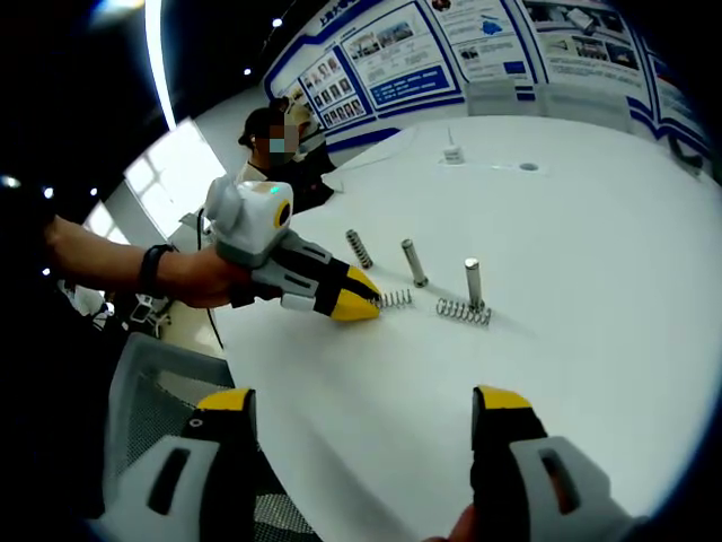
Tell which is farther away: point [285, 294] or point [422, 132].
Point [422, 132]
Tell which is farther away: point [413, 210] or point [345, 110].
Point [345, 110]
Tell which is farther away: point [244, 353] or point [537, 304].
Point [244, 353]
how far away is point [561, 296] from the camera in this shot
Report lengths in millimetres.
167 millimeters
